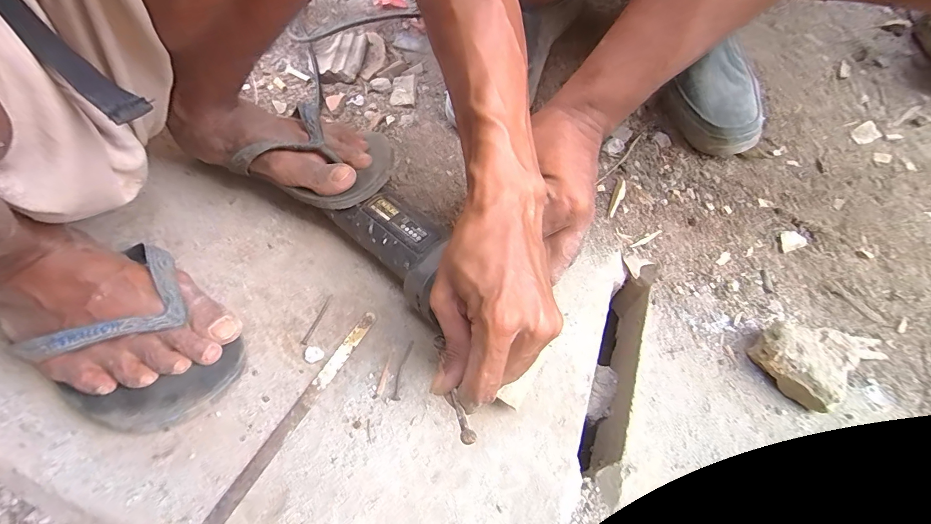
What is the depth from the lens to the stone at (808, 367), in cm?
34.4
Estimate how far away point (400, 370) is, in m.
0.333
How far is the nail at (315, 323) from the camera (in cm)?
35.9
